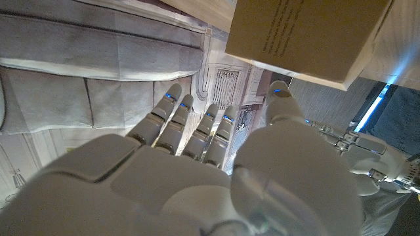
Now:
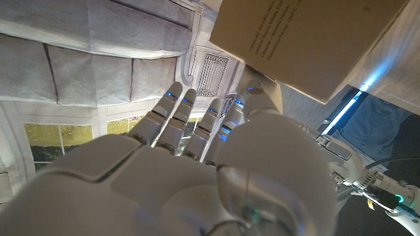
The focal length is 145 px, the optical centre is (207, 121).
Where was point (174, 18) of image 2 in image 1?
[187, 42]
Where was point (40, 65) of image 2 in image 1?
[80, 96]
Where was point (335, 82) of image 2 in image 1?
[348, 62]
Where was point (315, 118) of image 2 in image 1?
[340, 121]
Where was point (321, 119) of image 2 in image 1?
[346, 121]
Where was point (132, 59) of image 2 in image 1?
[154, 82]
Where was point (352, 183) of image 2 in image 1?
[395, 178]
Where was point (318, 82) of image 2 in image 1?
[332, 66]
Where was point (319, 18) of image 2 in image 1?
[323, 12]
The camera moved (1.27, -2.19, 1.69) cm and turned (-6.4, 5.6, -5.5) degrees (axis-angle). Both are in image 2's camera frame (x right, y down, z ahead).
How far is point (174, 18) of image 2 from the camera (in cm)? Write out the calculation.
Match in image 1: (187, 42)
Lens distortion: small, but non-square pixels can throw off triangulation
Depth by eye ≈ 47.6 cm
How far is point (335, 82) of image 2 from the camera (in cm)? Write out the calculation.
Match in image 1: (348, 62)
Lens distortion: small, but non-square pixels can throw off triangulation
Depth by eye ≈ 12.1 cm
